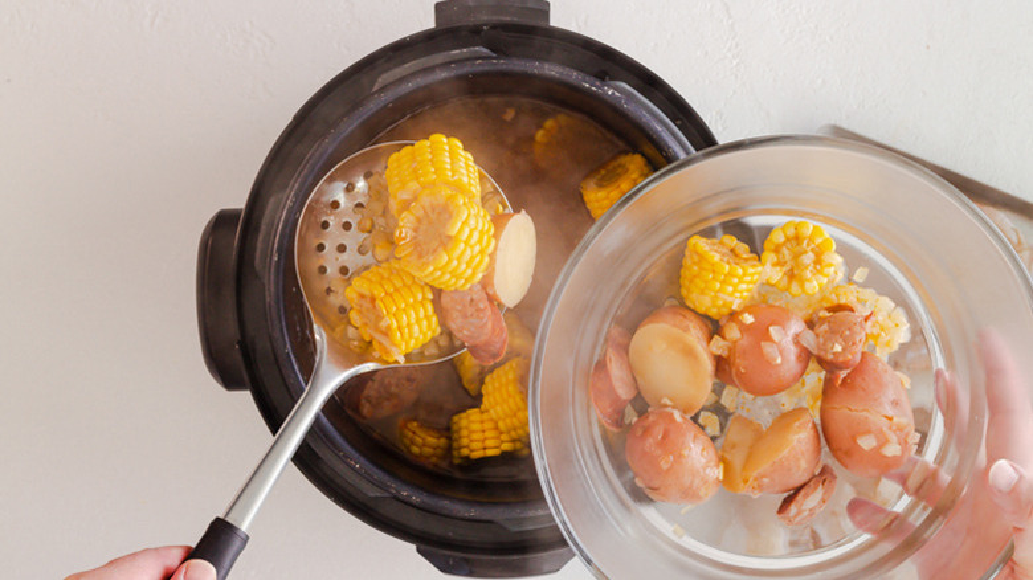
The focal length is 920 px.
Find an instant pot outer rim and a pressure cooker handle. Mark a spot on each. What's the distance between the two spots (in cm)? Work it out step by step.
Instant pot outer rim: pixel (310, 138), depth ≈ 50.9 cm
Pressure cooker handle: pixel (220, 301), depth ≈ 52.0 cm
Difference across the image ≈ 10.4 cm
Depth difference = 52.0 - 50.9 = 1.1 cm
Total distance = √(difference across the image² + depth difference²) = √(10.4² + 1.1²) = 10.5 cm
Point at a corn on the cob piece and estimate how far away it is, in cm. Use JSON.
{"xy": [445, 239], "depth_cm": 45.5}
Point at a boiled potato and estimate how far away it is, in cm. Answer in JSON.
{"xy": [868, 419], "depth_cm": 45.0}
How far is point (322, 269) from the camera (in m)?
0.513
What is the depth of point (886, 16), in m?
0.613
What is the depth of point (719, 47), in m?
0.602
